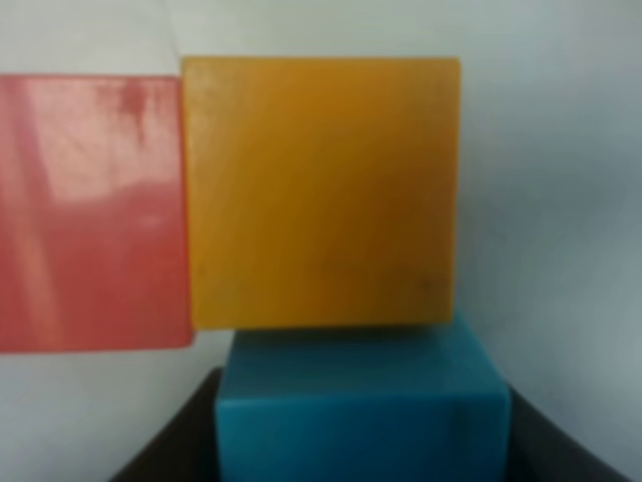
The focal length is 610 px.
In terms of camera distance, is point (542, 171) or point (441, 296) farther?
point (542, 171)

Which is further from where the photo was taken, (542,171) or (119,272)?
(542,171)

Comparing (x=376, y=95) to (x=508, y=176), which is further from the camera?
(x=508, y=176)

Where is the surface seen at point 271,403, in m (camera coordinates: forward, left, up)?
(0.088, 0.007, -0.023)

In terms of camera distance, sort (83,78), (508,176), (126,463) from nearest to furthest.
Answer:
(83,78), (126,463), (508,176)

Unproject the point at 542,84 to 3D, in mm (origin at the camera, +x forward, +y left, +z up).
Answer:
(126, -45, 32)

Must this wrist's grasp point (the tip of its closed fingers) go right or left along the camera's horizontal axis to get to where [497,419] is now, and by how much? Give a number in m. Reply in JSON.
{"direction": "right", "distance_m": 0.023}

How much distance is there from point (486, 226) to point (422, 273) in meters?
0.043

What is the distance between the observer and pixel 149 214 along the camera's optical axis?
0.088 meters

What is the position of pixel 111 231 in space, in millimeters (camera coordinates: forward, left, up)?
(88, 30, 2)

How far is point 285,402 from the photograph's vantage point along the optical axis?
0.088 metres

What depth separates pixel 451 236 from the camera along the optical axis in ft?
0.303

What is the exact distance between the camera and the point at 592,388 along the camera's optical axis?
0.102 metres

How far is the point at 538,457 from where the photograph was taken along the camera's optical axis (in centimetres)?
9.5

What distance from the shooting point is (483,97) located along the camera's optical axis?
12.6 centimetres

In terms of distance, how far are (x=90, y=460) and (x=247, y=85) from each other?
0.059 metres

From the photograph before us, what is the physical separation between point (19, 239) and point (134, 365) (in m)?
0.049

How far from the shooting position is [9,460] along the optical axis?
128 mm

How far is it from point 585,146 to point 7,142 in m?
0.108

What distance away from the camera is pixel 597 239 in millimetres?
133

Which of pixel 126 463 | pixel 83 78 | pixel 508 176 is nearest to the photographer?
pixel 83 78

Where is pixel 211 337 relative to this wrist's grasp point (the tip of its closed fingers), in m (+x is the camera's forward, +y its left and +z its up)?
(0.009, 0.026, 0.010)

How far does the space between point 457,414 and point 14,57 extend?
0.102 meters

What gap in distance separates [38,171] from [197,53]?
46mm

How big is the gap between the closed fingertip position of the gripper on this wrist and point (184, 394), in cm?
3.4

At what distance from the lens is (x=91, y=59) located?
0.389 feet
